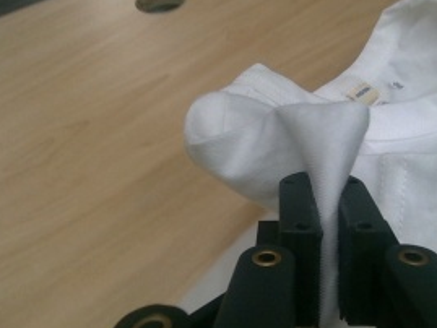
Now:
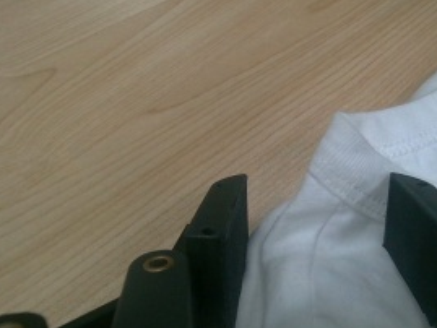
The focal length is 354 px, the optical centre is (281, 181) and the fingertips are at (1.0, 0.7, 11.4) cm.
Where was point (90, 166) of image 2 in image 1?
[108, 175]
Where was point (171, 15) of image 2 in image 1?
[159, 87]
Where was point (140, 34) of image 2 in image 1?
[140, 99]
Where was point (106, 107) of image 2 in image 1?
[118, 143]
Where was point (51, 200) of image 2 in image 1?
[86, 193]
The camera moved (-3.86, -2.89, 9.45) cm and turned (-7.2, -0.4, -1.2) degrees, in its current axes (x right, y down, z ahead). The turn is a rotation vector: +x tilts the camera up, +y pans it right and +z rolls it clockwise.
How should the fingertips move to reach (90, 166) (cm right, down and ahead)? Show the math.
In image 1: (108, 175)
Lens distortion: small
Without the rotation = (108, 175) rotated by (7.2, 0.4, 1.2) degrees = (110, 127)
Shift in y = 127 - 166 = -39 px
Pixels from centre = 127 - 181 = -54 px
Depth = (focal length × move down - pixels from centre × move ahead) / shift = (354 × (-2.89) - (-54) × 9.45) / (-39) = (-1023.06 - (-510.3)) / (-39) = -512.76 / (-39) = 13.1 cm
Right of the camera = (x - centre x) × depth / focal length = (90 - 281) × 13.1 / 354 = -7.1 cm
Down from the camera = (y - centre y) × depth / focal length = (166 - 181) × 13.1 / 354 = -0.6 cm
From the fingertips = (right, down, depth) - fingertips = (-7.1, -0.6, 13.1) - (1.0, 0.7, 11.4) = (-8.1, -1.3, 1.7) cm
Between the fingers? no
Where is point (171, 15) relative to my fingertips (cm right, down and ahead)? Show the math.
In image 1: (159, 87)
Lens distortion: small
Without the rotation = (159, 87) rotated by (7.2, 0.4, 1.2) degrees = (159, 35)
Shift in y = 35 - 15 = 20 px
Pixels from centre = 35 - 181 = -146 px
Depth = (focal length × move down - pixels from centre × move ahead) / shift = (354 × (-2.89) - (-146) × 9.45) / 20 = (-1023.06 - (-1379.7)) / 20 = 356.64 / 20 = 17.8 cm
Right of the camera ≈ -5.6 cm
Down from the camera ≈ -8.5 cm
From the fingertips = (right, down, depth) - fingertips = (-5.6, -8.5, 17.8) - (1.0, 0.7, 11.4) = (-6.6, -9.2, 6.4) cm
Between the fingers? no
